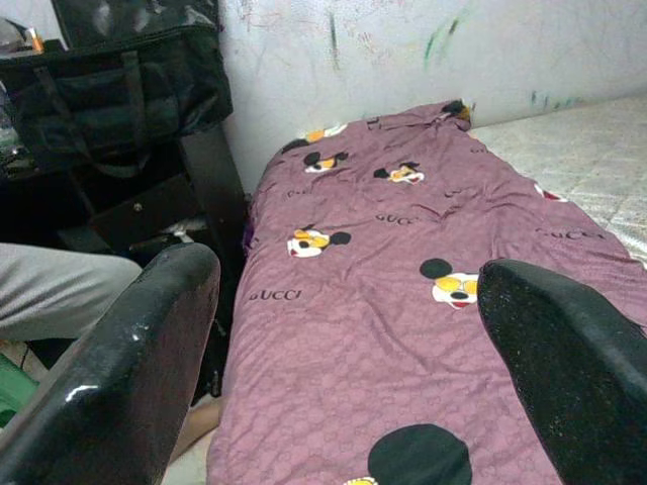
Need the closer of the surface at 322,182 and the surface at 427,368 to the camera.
the surface at 427,368

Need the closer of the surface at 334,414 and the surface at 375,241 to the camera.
the surface at 334,414

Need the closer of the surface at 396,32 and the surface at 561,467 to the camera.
the surface at 561,467

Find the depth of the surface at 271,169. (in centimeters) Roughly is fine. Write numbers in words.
one hundred twenty-seven centimetres

